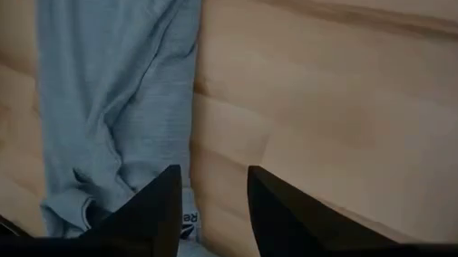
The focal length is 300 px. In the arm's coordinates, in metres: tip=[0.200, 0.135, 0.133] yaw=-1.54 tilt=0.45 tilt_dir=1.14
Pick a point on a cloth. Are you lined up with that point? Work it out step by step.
Cloth: at (119, 6)
Where the gripper would land: (272, 122)
Gap right in the image ≈ -0.148 m
Gap up in the image ≈ 0.103 m
Image right, in the arm's axes = (cos(yaw), sin(yaw)) = (cos(-1.54), sin(-1.54)) = (0.031, -1.000)
Image up, in the arm's axes = (-sin(yaw), cos(yaw)) = (1.000, 0.031)
Move = gap right * image right + gap up * image up = -0.148 * (0.031, -1.000) + 0.103 * (1.000, 0.031) = (0.098, 0.151) m
Goal = tip + move = (0.200, 0.135) + (0.098, 0.151) = (0.298, 0.286) m
Length of the move = sqrt(0.098^2 + 0.151^2) = 0.180 m
Lined up (within 0.02 m)? 0.180 >= 0.02, so no
